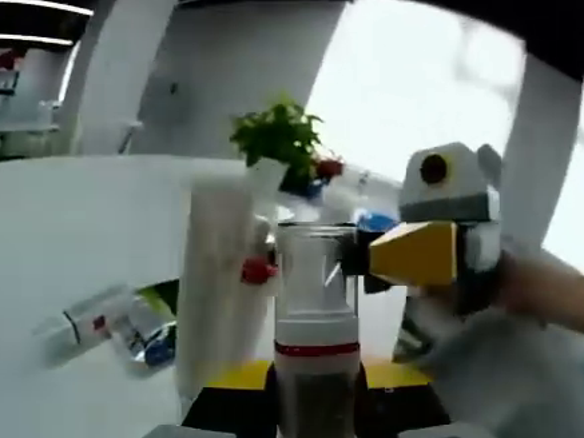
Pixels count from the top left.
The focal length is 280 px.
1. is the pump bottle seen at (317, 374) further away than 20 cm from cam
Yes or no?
No.
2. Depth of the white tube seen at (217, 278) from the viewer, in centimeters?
14
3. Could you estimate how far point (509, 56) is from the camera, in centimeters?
156
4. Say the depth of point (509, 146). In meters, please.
1.69
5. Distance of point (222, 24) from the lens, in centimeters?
244
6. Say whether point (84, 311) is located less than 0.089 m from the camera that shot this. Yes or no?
No.
